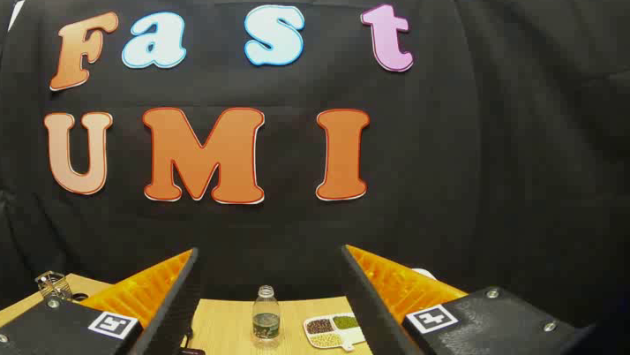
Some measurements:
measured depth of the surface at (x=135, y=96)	0.647m
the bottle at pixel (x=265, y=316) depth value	0.508m
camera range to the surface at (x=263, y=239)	0.813m
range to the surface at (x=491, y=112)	0.868m
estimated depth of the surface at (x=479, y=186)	0.922m
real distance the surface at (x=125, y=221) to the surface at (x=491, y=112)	1.280m
